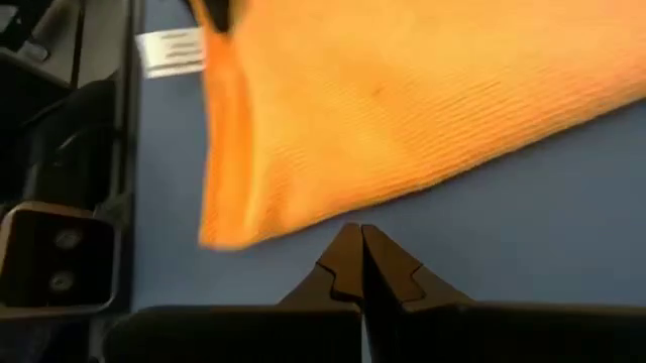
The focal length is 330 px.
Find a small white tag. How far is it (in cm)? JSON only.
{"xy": [172, 48], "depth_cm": 17.7}
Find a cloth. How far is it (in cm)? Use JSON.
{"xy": [373, 94], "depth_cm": 14.1}
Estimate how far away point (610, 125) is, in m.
0.110
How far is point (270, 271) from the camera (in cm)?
14.0
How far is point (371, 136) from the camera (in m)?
0.134
